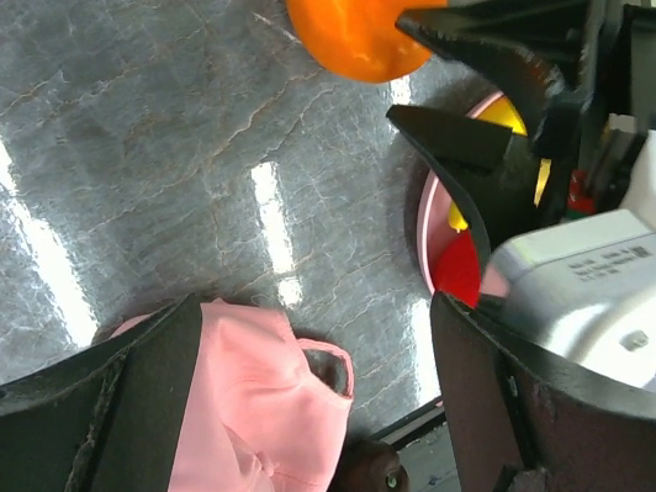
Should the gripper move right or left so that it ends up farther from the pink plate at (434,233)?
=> left
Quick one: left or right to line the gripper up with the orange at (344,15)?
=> right
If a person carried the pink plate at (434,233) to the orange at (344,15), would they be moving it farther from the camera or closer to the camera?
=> closer
